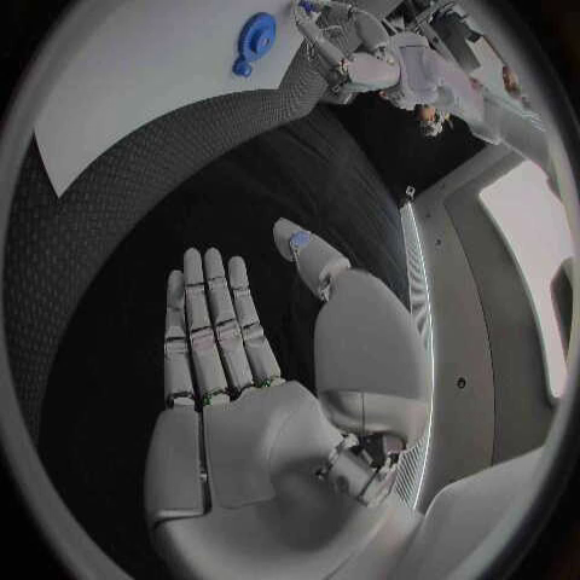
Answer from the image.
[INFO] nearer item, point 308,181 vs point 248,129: point 248,129
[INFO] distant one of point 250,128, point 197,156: point 250,128
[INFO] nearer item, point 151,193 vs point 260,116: point 151,193
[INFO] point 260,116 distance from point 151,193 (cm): 27.4
